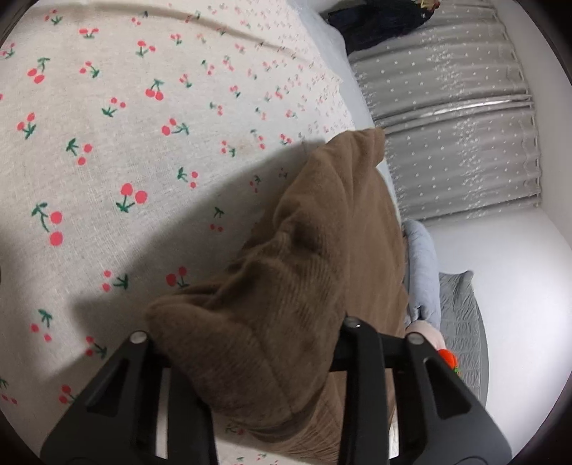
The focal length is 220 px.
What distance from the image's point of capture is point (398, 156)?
1.999 metres

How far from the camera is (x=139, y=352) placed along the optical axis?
64 millimetres

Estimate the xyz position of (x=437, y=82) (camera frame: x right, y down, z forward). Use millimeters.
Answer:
(1558, -1518, 1364)

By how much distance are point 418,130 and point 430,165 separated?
392mm

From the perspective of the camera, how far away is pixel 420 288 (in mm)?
907

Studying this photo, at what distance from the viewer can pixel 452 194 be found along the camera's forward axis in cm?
186.9

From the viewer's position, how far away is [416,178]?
2015mm

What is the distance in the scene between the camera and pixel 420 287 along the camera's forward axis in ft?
3.002

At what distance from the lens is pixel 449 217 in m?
2.022

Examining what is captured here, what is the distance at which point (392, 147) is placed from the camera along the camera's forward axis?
6.474 ft

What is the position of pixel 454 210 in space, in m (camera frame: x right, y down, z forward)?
(2.004, -0.297, 1.939)

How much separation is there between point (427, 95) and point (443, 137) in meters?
0.463

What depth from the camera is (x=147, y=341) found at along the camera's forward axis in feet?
0.230

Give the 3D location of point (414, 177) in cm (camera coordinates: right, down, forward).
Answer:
(145.8, -63.7, 202.4)
